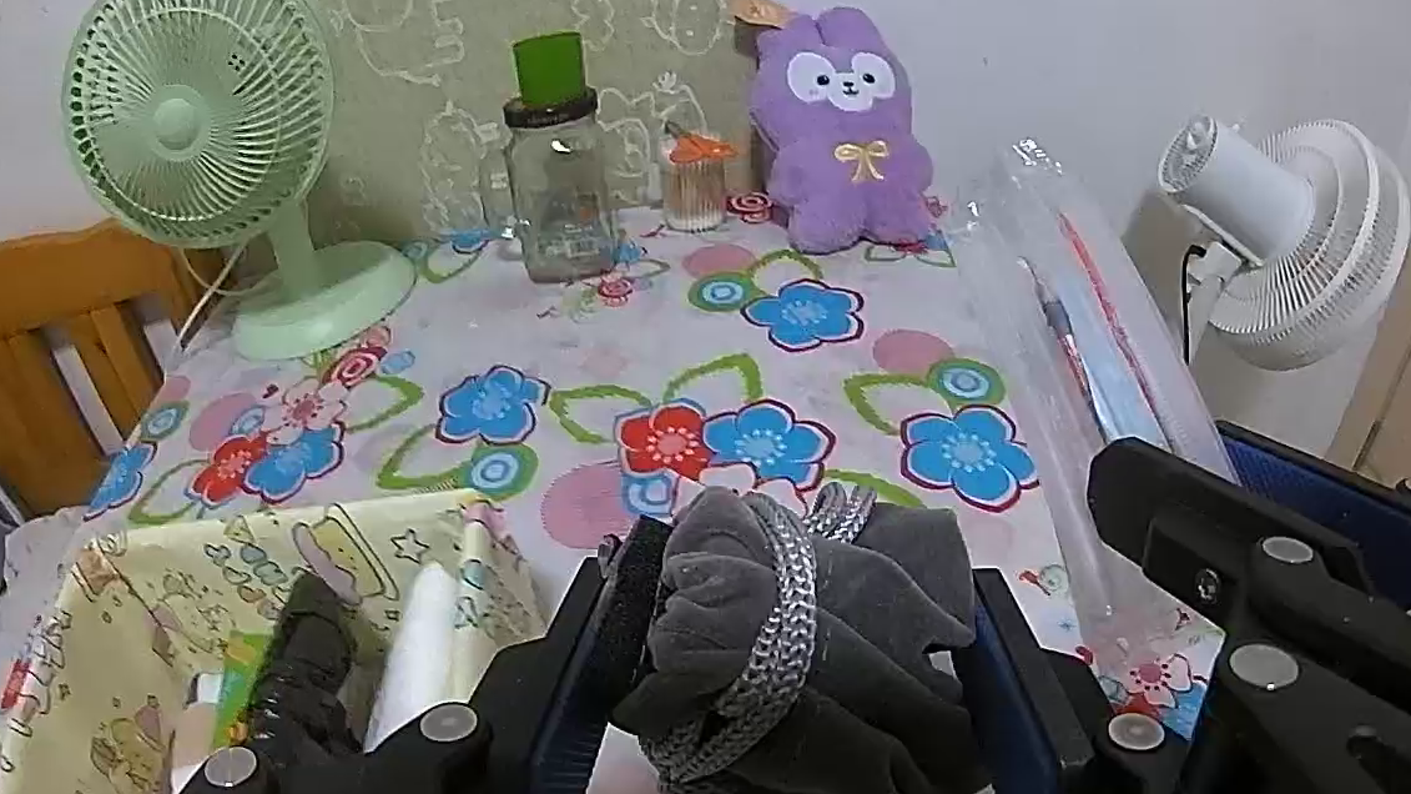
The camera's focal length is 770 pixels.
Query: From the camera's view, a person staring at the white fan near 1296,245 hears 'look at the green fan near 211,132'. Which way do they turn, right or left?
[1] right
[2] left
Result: 2
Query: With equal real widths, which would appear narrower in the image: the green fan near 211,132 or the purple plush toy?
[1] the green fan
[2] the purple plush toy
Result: 2
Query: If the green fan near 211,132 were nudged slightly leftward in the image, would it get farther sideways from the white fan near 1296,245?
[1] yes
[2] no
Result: 1
